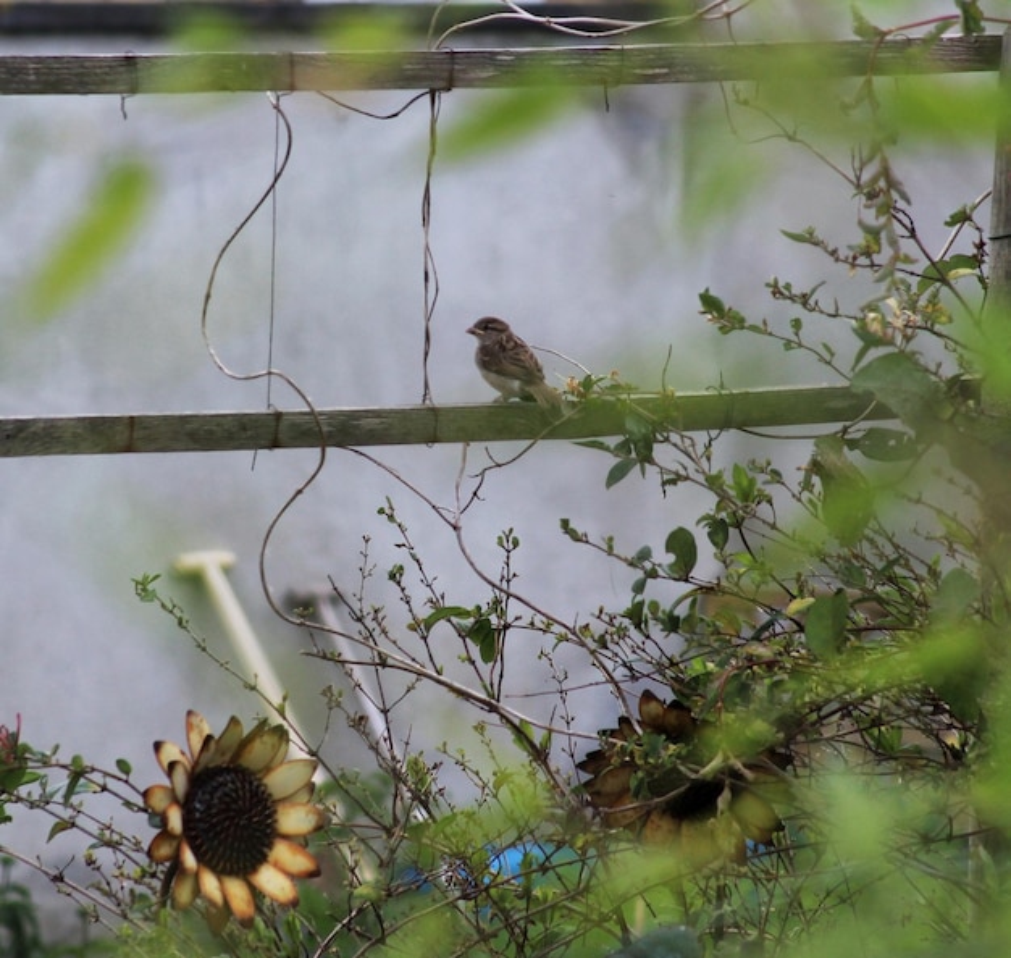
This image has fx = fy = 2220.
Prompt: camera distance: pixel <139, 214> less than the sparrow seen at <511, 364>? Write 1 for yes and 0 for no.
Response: 1

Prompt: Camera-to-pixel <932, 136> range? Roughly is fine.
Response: Approx. 111 centimeters

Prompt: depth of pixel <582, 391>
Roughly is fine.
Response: Approx. 183 centimeters

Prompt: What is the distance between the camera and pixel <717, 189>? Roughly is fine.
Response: Approx. 114 centimeters

